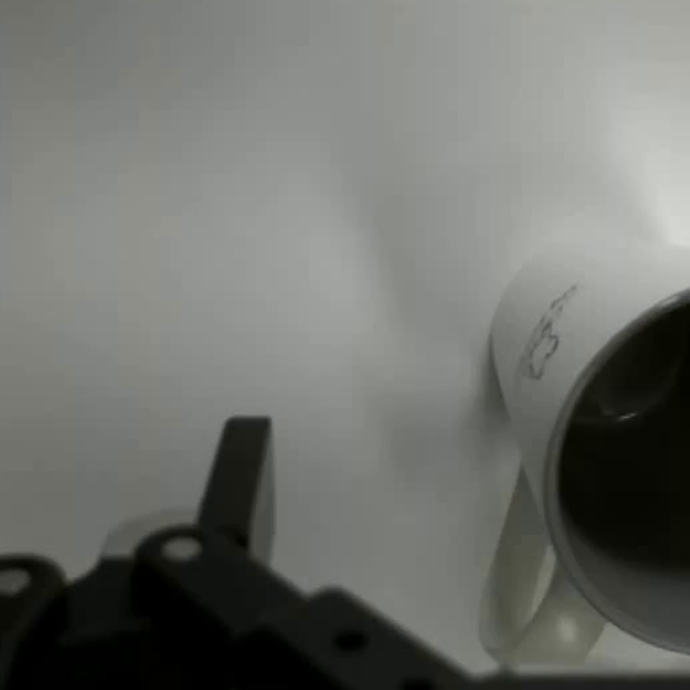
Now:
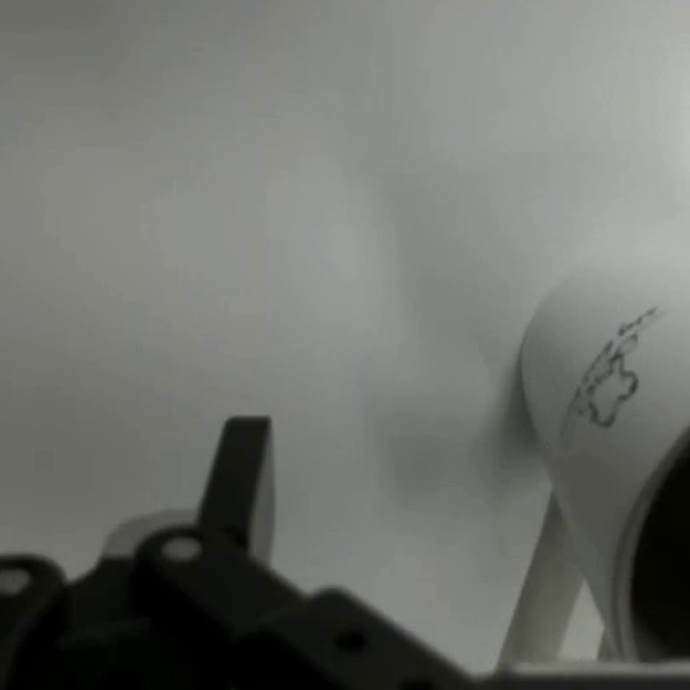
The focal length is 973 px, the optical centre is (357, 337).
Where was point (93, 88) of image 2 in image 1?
[107, 146]
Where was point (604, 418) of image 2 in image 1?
[536, 373]
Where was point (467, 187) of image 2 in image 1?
[432, 204]
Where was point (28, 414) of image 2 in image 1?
[71, 429]
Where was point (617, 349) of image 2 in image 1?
[548, 319]
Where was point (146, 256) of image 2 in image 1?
[162, 285]
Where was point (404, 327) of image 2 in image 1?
[388, 328]
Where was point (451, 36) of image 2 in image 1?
[407, 77]
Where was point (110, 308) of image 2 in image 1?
[135, 332]
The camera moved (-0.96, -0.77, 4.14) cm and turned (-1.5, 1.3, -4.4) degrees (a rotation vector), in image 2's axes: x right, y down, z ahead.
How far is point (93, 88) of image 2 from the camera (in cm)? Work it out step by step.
Match in image 1: (107, 146)
Lens distortion: small
Corrected for the turn = (107, 146) rotated by (1.5, -1.3, 4.4) degrees = (98, 98)
Shift in y = 98 - 88 = 10 px
Pixels from centre = 98 - 337 = -239 px
Depth = (focal length * move down - pixels from centre * move ahead) / shift = (973 * (-0.77) - (-239) * 4.14) / 10 = (-749.21 - (-989.46)) / 10 = 240.25 / 10 = 24.0 cm
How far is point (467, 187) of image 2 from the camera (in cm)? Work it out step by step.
Match in image 1: (432, 204)
Lens distortion: small
Corrected for the turn = (432, 204) rotated by (1.5, -1.3, 4.4) degrees = (421, 184)
Shift in x = 421 - 467 = -46 px
Pixels from centre = 421 - 357 = 64 px
Depth = (focal length * move right - pixels from centre * move ahead) / shift = (973 * (-0.96) - 64 * 4.14) / (-46) = (-934.08 - 264.96) / (-46) = -1199.04 / (-46) = 26.1 cm
